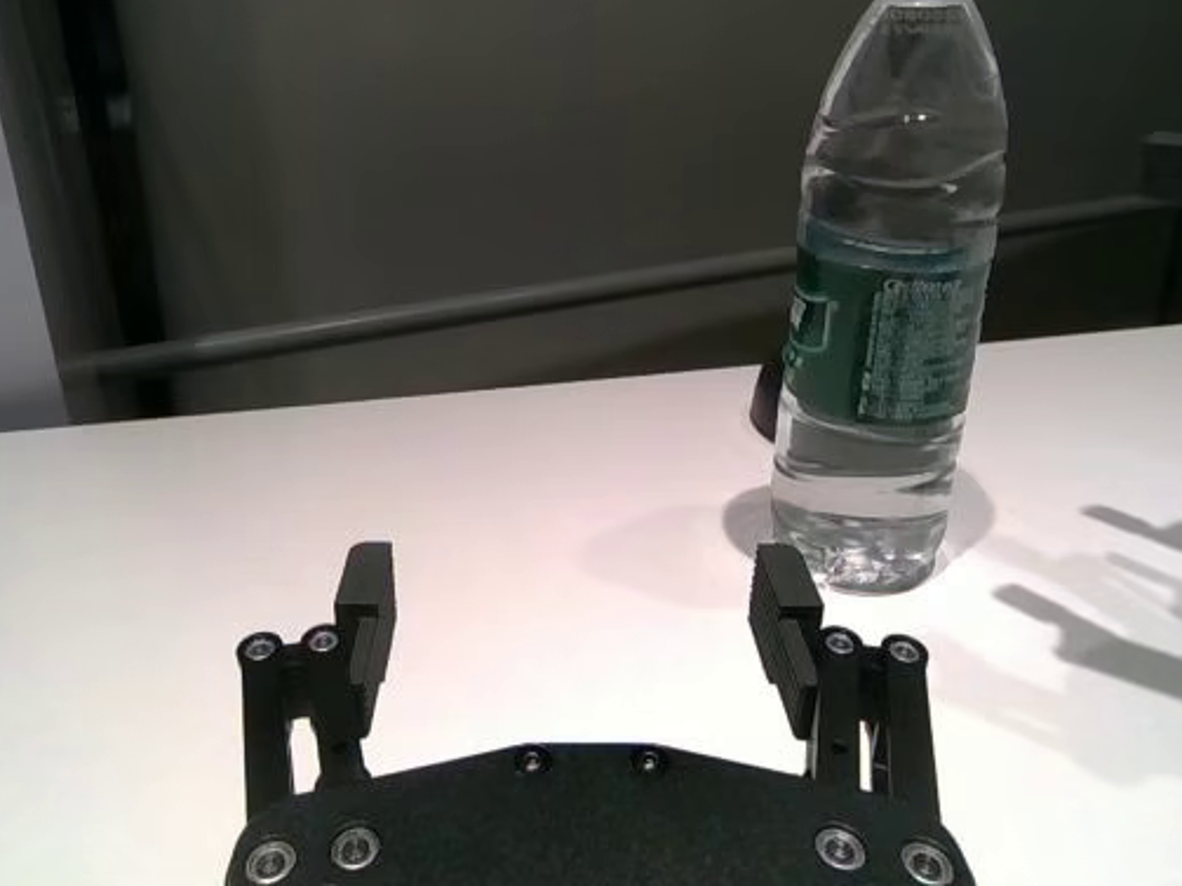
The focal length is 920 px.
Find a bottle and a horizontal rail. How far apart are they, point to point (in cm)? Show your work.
Bottle: pixel (894, 276), depth ≈ 27.5 cm
Horizontal rail: pixel (487, 311), depth ≈ 73.5 cm
Offset in the image plane ≈ 14.1 cm
Depth offset = 73.5 - 27.5 = 46.0 cm
Distance = sqrt(offset in the image plane^2 + depth offset^2) = sqrt(14.1^2 + 46.0^2) = 48.1 cm
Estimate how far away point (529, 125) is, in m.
0.868
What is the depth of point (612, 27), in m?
0.859
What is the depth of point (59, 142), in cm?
62.3
